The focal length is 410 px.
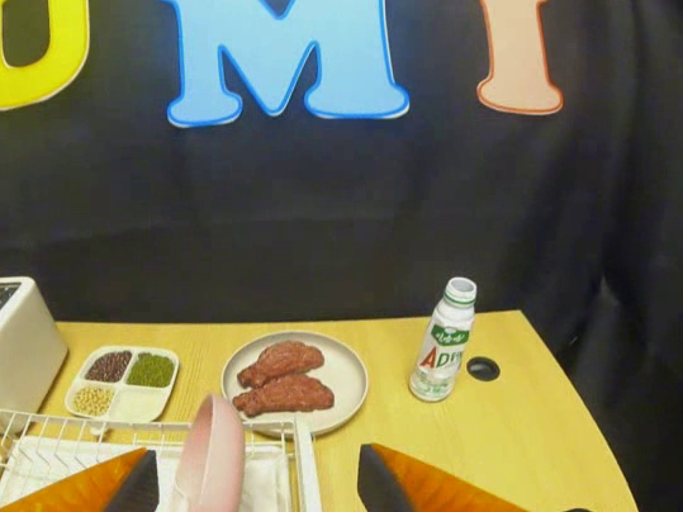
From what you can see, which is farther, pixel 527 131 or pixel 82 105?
pixel 527 131

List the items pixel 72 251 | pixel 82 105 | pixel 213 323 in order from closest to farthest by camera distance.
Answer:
pixel 82 105
pixel 72 251
pixel 213 323

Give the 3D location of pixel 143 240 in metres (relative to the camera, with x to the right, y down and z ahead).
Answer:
(-0.325, -0.035, 0.634)

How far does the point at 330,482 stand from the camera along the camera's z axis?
15.87 inches

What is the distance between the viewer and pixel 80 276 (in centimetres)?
64.3

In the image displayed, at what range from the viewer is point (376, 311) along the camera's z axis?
0.767 m

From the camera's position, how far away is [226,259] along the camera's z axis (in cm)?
67.3

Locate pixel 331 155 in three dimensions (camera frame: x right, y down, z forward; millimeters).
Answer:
(-11, -176, 616)

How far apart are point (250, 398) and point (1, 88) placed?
0.694 m

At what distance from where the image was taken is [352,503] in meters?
0.375

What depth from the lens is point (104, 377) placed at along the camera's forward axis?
522 millimetres

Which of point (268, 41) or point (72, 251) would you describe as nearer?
point (268, 41)

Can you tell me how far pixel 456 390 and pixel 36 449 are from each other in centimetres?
59.1

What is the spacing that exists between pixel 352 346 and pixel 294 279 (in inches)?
6.53

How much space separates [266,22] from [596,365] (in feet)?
3.396

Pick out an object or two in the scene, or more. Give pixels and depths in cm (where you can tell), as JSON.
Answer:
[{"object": "pink plate", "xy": [208, 493]}, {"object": "meat dish", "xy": [295, 380], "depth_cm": 54.8}, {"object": "bench", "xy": [517, 423], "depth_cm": 49.5}, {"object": "bean tray", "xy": [123, 384], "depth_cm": 51.1}, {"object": "bottle", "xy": [446, 339], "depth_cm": 48.3}]

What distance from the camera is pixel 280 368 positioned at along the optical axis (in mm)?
573

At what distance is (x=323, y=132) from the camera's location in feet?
1.957
